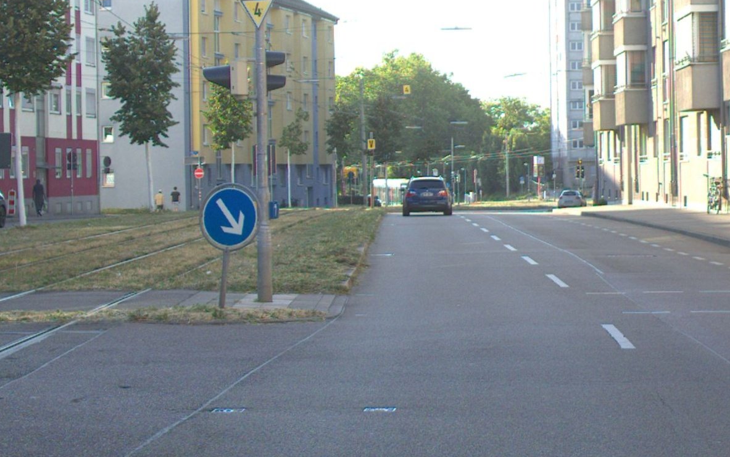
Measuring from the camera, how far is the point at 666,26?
77755mm

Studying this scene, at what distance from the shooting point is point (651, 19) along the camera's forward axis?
257ft

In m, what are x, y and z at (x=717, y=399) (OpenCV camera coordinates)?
(2.28, 1.10, 13.61)

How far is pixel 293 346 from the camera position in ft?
59.1

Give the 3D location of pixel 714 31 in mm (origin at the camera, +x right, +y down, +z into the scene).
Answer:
(9925, -5542, 59518)

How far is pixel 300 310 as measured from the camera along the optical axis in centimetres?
2137

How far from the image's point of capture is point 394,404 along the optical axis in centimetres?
1331

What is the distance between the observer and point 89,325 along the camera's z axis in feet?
65.7

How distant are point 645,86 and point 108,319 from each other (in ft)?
195

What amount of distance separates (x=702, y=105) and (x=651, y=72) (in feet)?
57.1

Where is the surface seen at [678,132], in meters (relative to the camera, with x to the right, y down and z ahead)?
(11.13, -3.39, 74.69)

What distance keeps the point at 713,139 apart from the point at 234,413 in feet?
177

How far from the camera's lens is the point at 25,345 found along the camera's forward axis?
17.9 m

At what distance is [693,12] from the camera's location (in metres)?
70.1

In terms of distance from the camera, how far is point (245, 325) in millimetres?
20456
